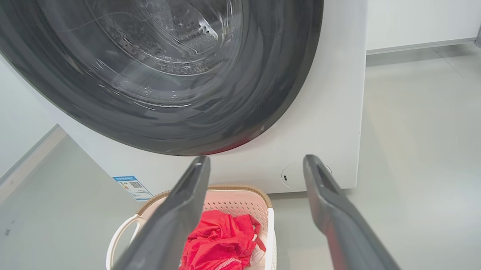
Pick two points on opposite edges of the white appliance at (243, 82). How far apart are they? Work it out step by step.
Physical span ≈ 56.8 cm
Endpoints: (28, 82), (363, 82)
Span in pixels = 363 − 28 = 335 px
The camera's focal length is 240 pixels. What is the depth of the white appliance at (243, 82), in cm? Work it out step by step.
Distance = focal length × physical span / span in pixels = 240 × 56.8 / 335 = 40.7 cm
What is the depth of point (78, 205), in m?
0.804
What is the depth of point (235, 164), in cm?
52.3
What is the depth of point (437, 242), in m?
0.466
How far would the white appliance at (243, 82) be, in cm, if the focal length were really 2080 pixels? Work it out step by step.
Distance = focal length × physical span / span in pixels = 2080 × 56.8 / 335 = 352.7 cm
